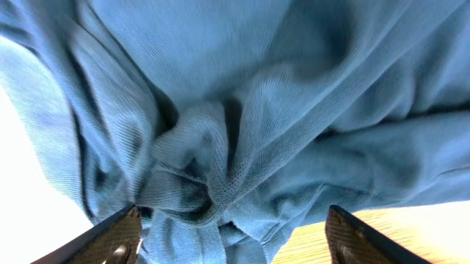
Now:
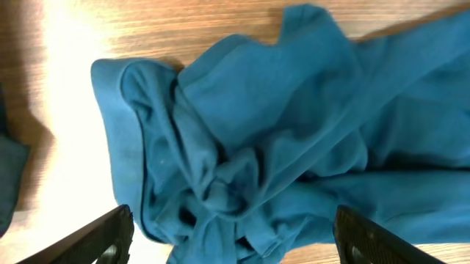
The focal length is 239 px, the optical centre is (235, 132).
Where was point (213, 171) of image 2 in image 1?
[149, 147]
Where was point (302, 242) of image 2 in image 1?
[315, 218]
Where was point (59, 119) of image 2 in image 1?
out of view
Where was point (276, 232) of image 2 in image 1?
[276, 213]
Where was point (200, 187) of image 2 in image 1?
[132, 176]
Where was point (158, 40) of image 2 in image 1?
out of view
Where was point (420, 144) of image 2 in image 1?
out of view
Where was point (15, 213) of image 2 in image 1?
out of view
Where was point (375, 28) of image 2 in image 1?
out of view
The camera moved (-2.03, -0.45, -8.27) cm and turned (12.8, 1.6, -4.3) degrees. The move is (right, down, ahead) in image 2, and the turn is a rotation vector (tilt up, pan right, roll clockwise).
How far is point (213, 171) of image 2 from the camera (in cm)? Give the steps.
Same point in image 1: (149, 147)
Lens distortion: small
Without the rotation = (149, 147) rotated by (-12.8, -1.6, 4.3) degrees = (135, 195)
Shift in x = 135 − 213 = -78 px
Pixels from centre = 135 − 235 = -100 px
Depth = (focal length × move right − pixels from centre × move ahead) / shift = (239 × (-2.03) − (-100) × (-8.27)) / (-78) = (-485.17 − 827) / (-78) = -1312.17 / (-78) = 16.8 cm
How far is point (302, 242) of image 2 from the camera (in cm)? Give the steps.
Same point in image 1: (315, 218)
Lens distortion: small
Without the rotation = (315, 218) rotated by (-12.8, -1.6, 4.3) degrees = (307, 290)
Shift in y = 290 − 242 = 48 px
Pixels from centre = 290 − 132 = 158 px
Depth = (focal length × move down − pixels from centre × move ahead) / shift = (239 × (-0.45) − 158 × (-8.27)) / 48 = (-107.55 − (-1306.66)) / 48 = 1199.11 / 48 = 25.0 cm
